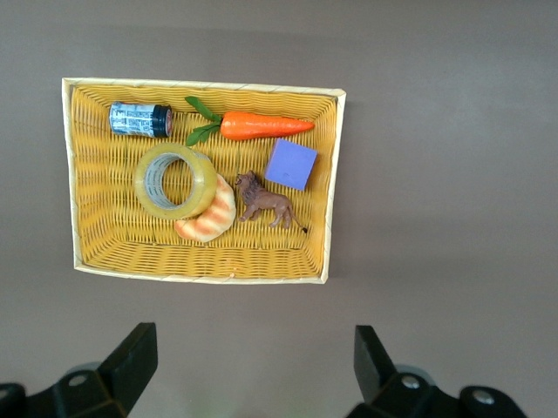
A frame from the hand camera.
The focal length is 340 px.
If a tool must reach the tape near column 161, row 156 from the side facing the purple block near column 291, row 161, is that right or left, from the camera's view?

right

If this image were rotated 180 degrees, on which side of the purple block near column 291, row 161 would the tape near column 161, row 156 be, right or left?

right

